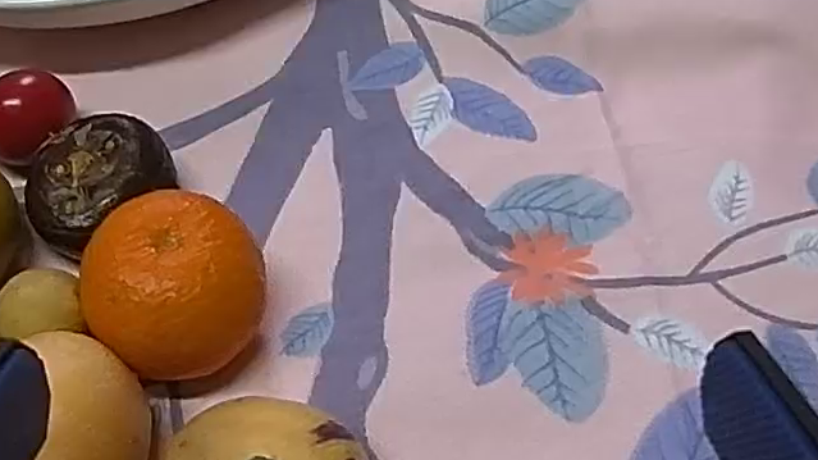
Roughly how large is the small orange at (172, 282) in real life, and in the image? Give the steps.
Actual size ≈ 4.5 cm
Endpoints: (172, 190), (172, 379)
Apparent size = 379 - 190 = 189 px
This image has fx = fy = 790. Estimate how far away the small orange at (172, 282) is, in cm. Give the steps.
Distance from the camera = focal length * actual size / apparent size = 790 * 4.5 / 189 = 18.8 cm
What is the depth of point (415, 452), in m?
0.177
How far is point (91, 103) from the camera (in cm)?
25.4
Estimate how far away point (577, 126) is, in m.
0.247
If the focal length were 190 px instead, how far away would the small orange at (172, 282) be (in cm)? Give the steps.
Distance from the camera = focal length * actual size / apparent size = 190 * 4.5 / 189 = 4.5 cm
